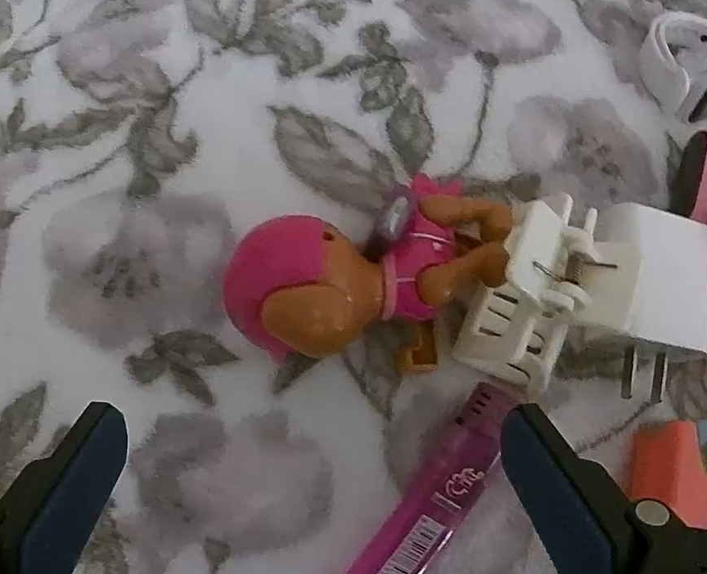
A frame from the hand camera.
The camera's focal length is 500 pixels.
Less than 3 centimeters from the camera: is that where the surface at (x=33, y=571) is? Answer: no
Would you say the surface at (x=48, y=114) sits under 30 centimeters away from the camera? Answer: yes
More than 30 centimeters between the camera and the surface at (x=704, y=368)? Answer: no
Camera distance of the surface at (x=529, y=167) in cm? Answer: about 16.3 centimeters
